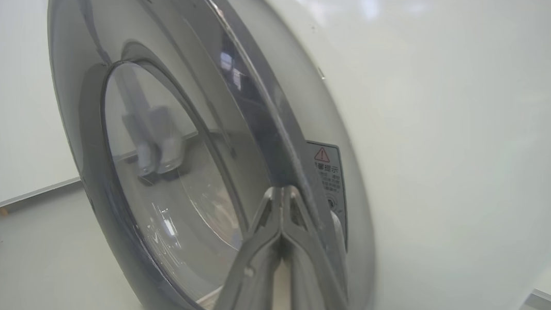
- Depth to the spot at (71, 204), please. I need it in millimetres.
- Somewhere near 1018 mm.
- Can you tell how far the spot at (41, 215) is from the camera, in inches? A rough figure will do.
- Approximately 37 in.
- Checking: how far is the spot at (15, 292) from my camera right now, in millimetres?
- I'd estimate 664 mm.
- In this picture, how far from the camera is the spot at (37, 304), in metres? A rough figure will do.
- 0.64 m from the camera.
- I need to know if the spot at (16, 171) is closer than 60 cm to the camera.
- no
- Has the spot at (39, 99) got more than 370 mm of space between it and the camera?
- yes
